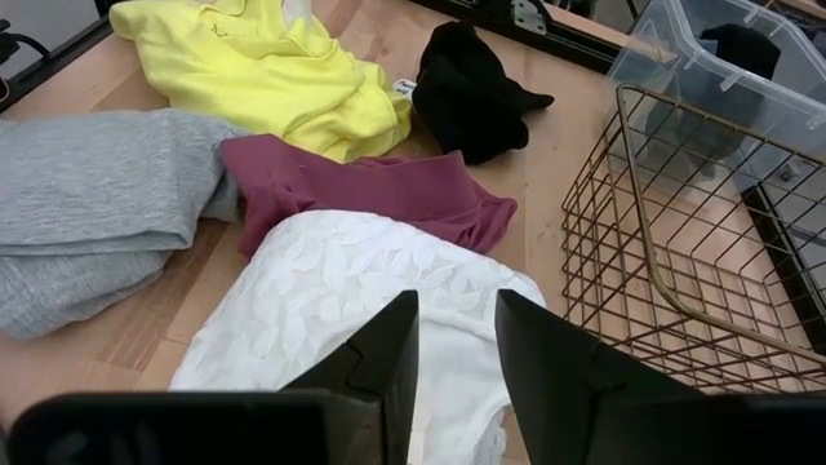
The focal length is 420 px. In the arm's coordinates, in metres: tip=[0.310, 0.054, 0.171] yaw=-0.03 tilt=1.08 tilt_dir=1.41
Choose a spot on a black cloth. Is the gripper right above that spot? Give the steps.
Black cloth: pixel (471, 103)
Spot straight below the gripper: (363, 457)
Offset right in the picture ≈ 0.065 m
Offset up in the picture ≈ 0.280 m
Picture right, in the arm's axes = (cos(yaw), sin(yaw)) = (cos(-0.03), sin(-0.03)) = (1.000, -0.030)
Picture up, in the arm's axes = (-sin(yaw), cos(yaw)) = (0.030, 1.000)
Move = offset right × picture right + offset up × picture up = 0.065 × (1.000, -0.030) + 0.280 × (0.030, 1.000) = (0.073, 0.278) m
New position = tip + move = (0.310, 0.054) + (0.073, 0.278) = (0.383, 0.332) m
Distance to move = √(0.073² + 0.278²) = 0.287 m
Lined up (within 0.02 m)? 0.287 ≥ 0.02, so no
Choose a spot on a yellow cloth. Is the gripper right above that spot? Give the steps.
Yellow cloth: pixel (251, 71)
Spot straight below the gripper: (363, 457)
Offset right in the picture ≈ -0.121 m
Offset up in the picture ≈ 0.249 m
Picture right, in the arm's axes = (cos(yaw), sin(yaw)) = (cos(-0.03), sin(-0.03)) = (1.000, -0.030)
Picture up, in the arm's axes = (-sin(yaw), cos(yaw)) = (0.030, 1.000)
Move = offset right × picture right + offset up × picture up = -0.121 × (1.000, -0.030) + 0.249 × (0.030, 1.000) = (-0.114, 0.253) m
New position = tip + move = (0.310, 0.054) + (-0.114, 0.253) = (0.196, 0.307) m
Distance to move = √((-0.114)² + 0.253²) = 0.277 m
Lined up (within 0.02 m)? 0.277 ≥ 0.02, so no
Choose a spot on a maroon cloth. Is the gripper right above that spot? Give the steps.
Maroon cloth: pixel (422, 193)
Spot straight below the gripper: (363, 457)
Offset right in the picture ≈ 0.019 m
Offset up in the picture ≈ 0.158 m
Picture right, in the arm's axes = (cos(yaw), sin(yaw)) = (cos(-0.03), sin(-0.03)) = (1.000, -0.030)
Picture up, in the arm's axes = (-sin(yaw), cos(yaw)) = (0.030, 1.000)
Move = offset right × picture right + offset up × picture up = 0.019 × (1.000, -0.030) + 0.158 × (0.030, 1.000) = (0.024, 0.157) m
New position = tip + move = (0.310, 0.054) + (0.024, 0.157) = (0.334, 0.211) m
Distance to move = √(0.024² + 0.157²) = 0.159 m
Lined up (within 0.02 m)? 0.159 ≥ 0.02, so no
